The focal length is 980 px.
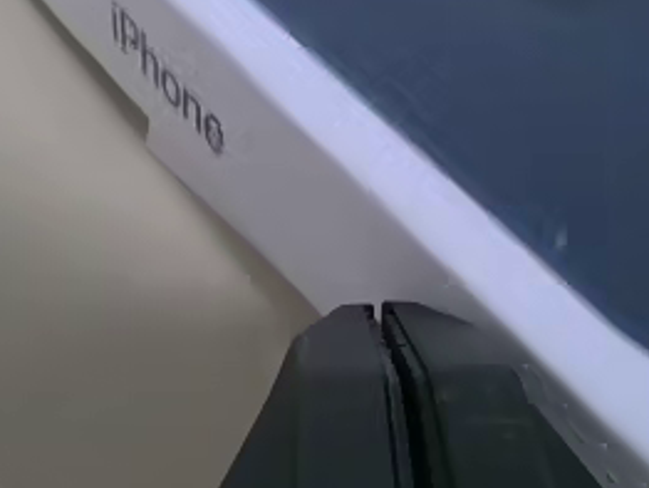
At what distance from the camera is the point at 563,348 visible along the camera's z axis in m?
0.089

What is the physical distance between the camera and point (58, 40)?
0.154m

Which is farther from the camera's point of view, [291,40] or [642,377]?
[291,40]

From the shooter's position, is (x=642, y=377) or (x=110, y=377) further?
(x=110, y=377)

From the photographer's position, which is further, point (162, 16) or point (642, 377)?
point (162, 16)

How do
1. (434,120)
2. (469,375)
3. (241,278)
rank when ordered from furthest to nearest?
(241,278)
(434,120)
(469,375)

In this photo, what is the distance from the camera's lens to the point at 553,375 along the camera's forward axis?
0.288 ft

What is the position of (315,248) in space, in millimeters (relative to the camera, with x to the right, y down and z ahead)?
(-1, 1, 111)

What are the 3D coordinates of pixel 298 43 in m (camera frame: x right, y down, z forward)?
(-0.003, -0.023, 0.112)

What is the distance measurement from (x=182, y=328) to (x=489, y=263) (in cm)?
4.8

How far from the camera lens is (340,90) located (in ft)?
0.354

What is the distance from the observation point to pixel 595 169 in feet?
0.342

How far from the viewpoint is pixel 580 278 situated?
9.4 centimetres

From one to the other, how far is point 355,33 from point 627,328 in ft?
0.153

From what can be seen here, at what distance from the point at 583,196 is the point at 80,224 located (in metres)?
0.068

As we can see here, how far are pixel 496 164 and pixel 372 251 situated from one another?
1.6 cm

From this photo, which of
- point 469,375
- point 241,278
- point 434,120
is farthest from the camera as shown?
point 241,278

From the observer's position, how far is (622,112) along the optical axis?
111 mm

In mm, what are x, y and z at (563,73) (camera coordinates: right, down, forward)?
(28, -20, 114)

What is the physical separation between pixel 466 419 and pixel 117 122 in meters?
0.088

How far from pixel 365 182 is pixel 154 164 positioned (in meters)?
0.052

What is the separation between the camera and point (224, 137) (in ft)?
0.386

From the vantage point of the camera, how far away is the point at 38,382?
117mm
